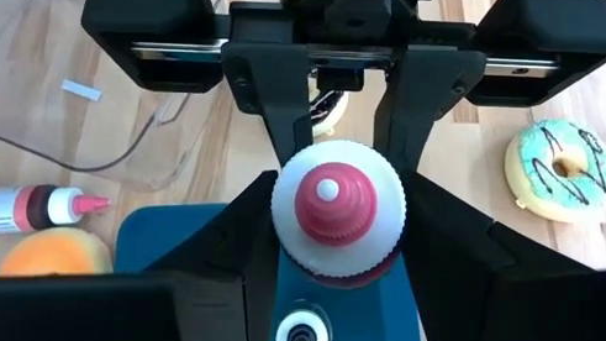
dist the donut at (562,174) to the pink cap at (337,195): 31.8 centimeters
